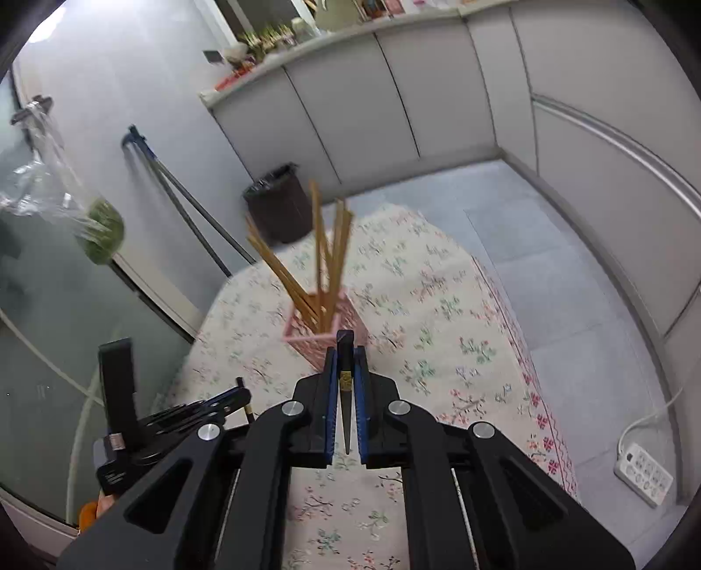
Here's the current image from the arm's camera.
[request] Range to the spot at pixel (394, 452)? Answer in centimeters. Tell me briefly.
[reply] The camera is separated from the spot at pixel (394, 452) by 6.2 centimeters.
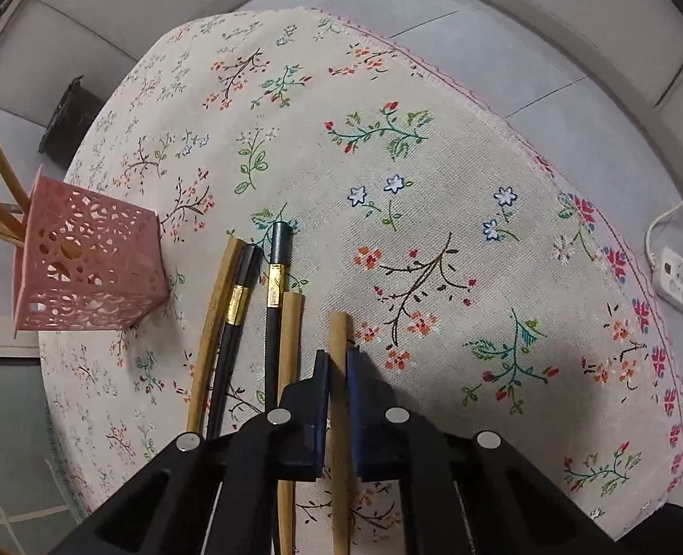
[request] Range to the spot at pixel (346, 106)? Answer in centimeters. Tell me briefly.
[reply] The camera is separated from the spot at pixel (346, 106) by 13.6 centimeters.
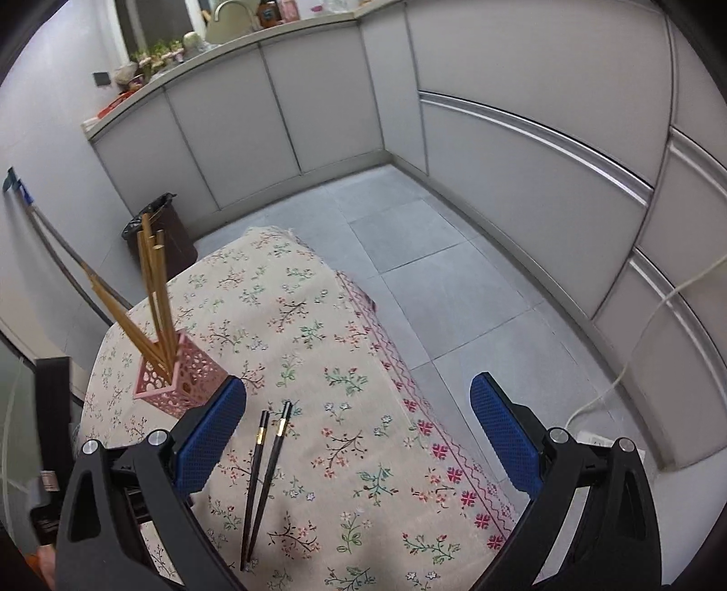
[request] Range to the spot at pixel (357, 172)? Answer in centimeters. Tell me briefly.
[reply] The camera is separated from the spot at pixel (357, 172) by 122.6 centimeters.
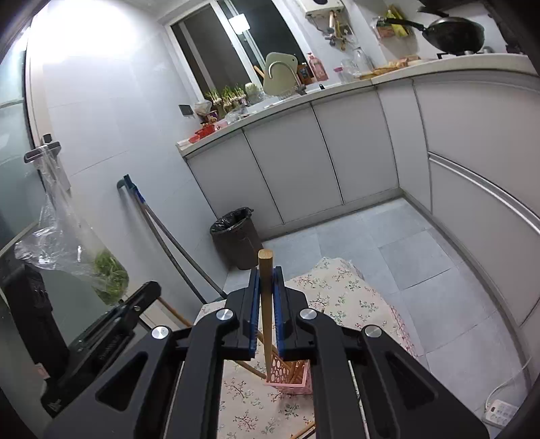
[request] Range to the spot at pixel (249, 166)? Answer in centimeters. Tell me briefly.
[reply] The camera is separated from the spot at pixel (249, 166) by 116.9 centimeters.
